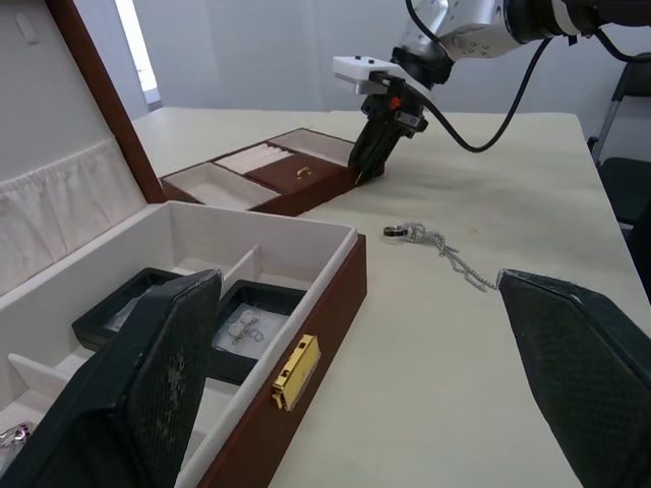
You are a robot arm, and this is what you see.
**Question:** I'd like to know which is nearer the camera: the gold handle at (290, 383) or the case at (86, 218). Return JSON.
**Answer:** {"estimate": "gold handle"}

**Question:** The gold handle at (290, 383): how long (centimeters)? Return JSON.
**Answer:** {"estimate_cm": 3.6}

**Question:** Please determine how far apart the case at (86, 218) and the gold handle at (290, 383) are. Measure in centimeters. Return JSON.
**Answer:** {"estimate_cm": 20.5}

